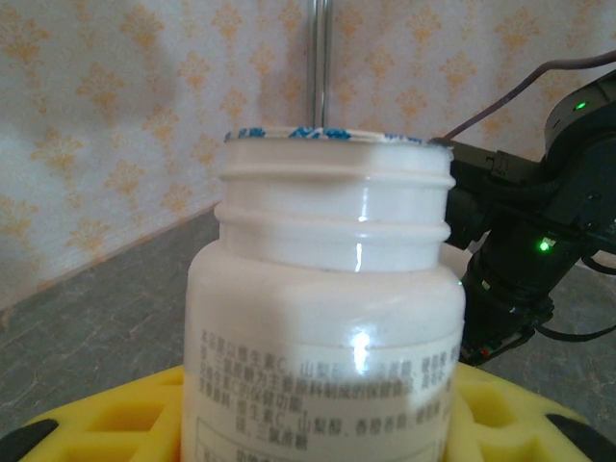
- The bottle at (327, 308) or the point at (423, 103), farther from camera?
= point at (423, 103)
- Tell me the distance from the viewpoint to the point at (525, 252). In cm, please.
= 24.6
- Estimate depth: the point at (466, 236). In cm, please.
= 26.3
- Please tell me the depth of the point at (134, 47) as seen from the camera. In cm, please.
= 48.6
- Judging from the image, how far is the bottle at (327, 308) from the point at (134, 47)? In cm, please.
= 54.8
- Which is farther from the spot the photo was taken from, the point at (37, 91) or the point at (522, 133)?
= point at (522, 133)
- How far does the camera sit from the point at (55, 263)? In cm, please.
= 50.1
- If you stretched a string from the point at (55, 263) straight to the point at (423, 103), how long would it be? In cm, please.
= 62.4
